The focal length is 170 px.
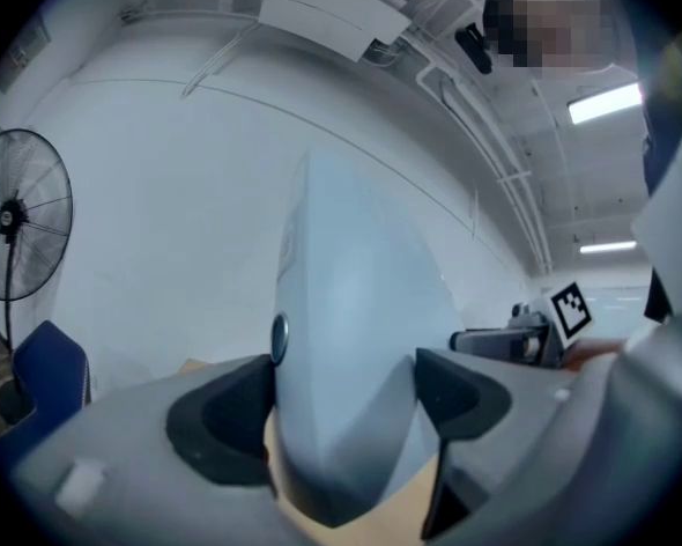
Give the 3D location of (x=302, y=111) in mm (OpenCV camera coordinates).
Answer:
(-228, -953, 792)

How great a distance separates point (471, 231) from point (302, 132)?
174.3cm

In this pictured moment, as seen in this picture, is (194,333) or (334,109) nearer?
(194,333)

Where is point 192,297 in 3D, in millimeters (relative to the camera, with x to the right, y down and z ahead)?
(-611, 106, 589)

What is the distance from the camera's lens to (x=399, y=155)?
44.91 inches

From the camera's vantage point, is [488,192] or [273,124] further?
[488,192]

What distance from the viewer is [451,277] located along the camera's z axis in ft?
4.328

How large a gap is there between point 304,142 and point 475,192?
78.95 inches

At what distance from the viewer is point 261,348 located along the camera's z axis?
70.8 cm

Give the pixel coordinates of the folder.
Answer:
[351,356]

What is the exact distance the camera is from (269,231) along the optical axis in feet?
2.414

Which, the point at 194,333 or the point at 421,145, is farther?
the point at 421,145

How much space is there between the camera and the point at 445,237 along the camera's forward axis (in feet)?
4.254

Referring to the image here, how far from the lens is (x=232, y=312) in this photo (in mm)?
662

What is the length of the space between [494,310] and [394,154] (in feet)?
7.232

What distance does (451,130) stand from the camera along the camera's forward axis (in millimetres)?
1562

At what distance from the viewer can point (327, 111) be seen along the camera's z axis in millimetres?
895

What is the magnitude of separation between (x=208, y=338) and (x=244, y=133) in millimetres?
984
